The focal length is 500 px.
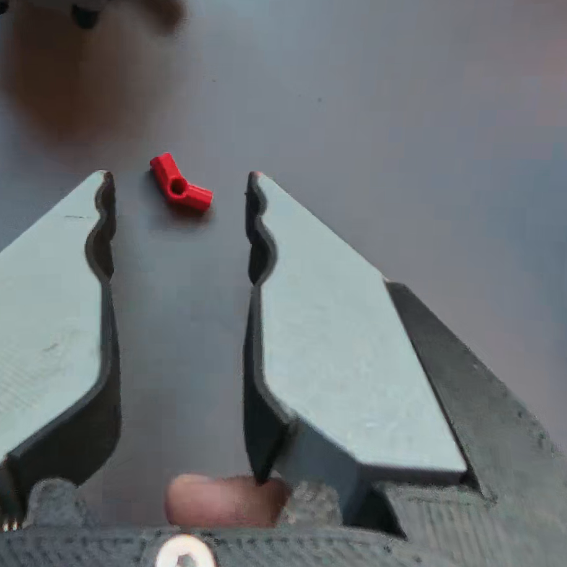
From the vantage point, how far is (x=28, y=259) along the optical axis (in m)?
0.090

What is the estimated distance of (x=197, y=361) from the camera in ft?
0.529

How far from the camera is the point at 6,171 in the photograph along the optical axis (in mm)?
137

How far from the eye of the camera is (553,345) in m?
0.221

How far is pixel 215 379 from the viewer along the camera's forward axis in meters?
0.164

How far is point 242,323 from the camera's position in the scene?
0.168 meters

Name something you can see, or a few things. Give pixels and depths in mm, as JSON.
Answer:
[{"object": "red angled connector", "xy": [183, 189], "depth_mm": 155}]

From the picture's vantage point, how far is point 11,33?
138mm
